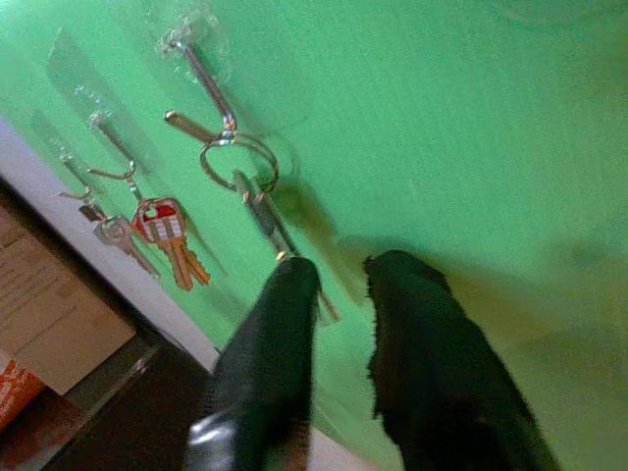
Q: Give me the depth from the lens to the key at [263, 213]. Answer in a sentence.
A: The camera depth at the key at [263, 213] is 110 mm.
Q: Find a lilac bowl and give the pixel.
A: I don't see a lilac bowl.
